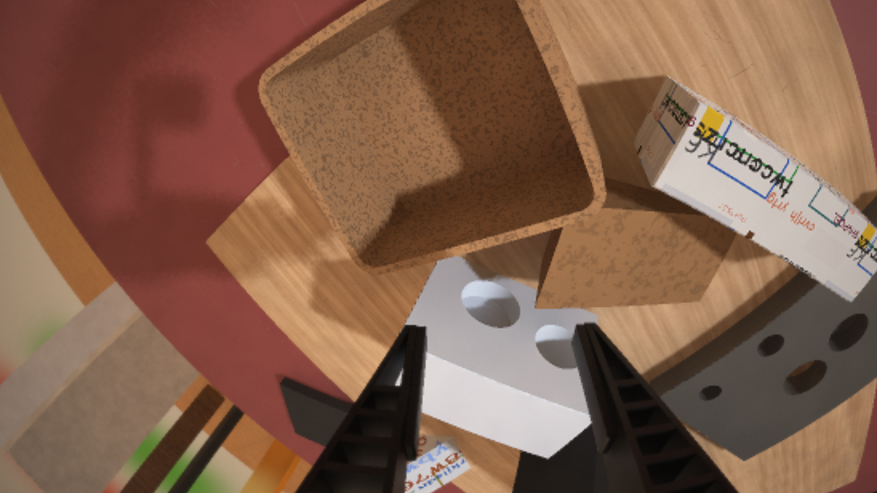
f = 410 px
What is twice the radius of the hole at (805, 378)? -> 3.1 centimeters
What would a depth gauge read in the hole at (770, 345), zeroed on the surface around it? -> 0.8 centimeters
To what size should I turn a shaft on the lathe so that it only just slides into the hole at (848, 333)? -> 2.8 centimeters
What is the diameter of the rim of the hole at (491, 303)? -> 2.9 centimeters
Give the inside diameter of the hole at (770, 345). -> 1.6 centimeters
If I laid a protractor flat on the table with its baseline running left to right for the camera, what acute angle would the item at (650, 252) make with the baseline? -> 7°
